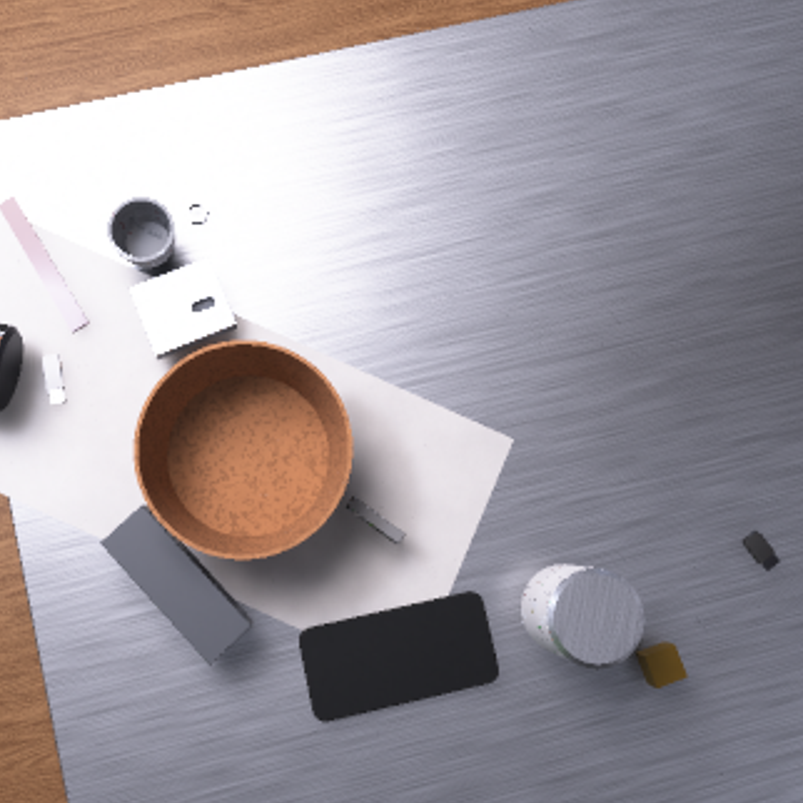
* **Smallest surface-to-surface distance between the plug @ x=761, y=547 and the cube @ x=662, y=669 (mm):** 105
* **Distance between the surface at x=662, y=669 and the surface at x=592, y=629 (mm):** 120
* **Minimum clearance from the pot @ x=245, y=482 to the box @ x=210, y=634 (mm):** 11
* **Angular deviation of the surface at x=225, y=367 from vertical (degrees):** 10
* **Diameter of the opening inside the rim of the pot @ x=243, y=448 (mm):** 162
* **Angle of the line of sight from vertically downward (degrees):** 8
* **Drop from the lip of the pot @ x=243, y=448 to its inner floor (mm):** 86
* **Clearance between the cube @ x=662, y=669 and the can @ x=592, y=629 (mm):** 33
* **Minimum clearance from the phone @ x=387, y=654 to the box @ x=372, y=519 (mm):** 52
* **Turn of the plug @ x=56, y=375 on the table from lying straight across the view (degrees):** 78
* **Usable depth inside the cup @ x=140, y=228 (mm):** 46
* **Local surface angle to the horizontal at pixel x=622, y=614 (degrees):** 0
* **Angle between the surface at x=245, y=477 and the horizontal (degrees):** 0
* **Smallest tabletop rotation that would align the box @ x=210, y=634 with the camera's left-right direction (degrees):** 46
